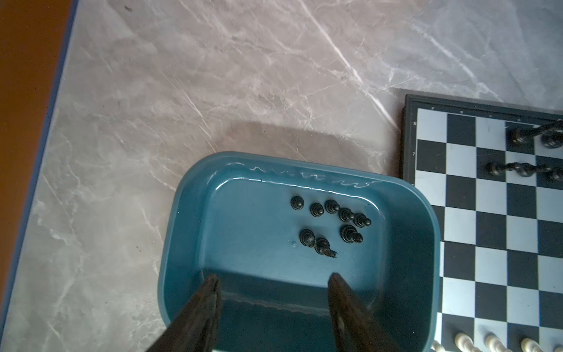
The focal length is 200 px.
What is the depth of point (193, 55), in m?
0.266
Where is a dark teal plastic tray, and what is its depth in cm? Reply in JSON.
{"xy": [235, 225], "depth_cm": 23.9}
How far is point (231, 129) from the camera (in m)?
0.255
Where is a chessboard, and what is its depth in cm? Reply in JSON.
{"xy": [499, 213], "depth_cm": 22.7}
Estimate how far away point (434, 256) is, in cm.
17.7
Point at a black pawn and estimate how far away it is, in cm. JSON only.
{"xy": [317, 210], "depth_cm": 23.6}
